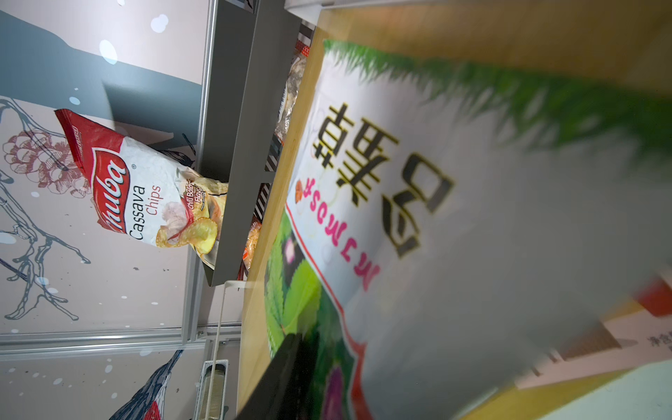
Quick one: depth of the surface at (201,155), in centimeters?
34.1cm
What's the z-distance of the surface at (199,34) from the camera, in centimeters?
32.1cm
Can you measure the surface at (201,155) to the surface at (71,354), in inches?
23.9in
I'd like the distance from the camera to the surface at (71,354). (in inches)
21.5in
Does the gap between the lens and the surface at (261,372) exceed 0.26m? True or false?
False
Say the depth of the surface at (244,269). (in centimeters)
35.9cm
